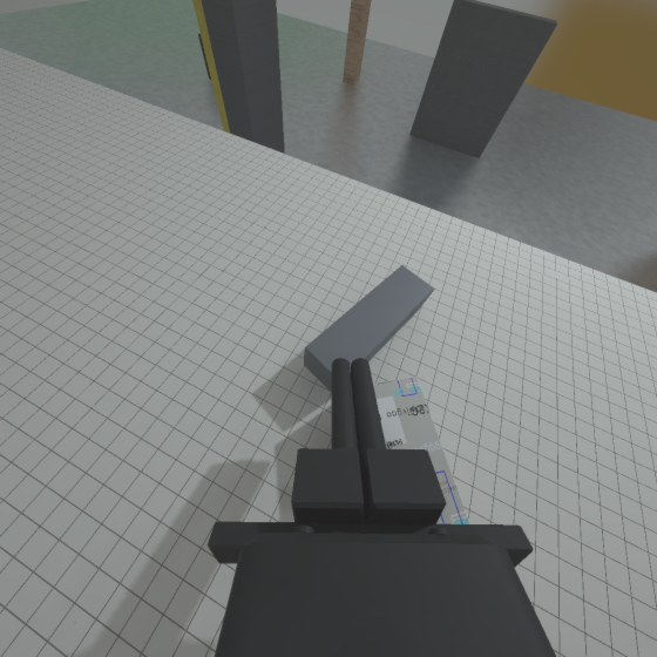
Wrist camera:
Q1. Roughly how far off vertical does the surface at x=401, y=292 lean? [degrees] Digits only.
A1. 90

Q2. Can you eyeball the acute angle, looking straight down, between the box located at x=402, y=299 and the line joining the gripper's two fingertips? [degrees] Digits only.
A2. 46

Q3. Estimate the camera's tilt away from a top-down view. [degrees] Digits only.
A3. 29

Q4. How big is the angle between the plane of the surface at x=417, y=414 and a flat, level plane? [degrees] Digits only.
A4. 0

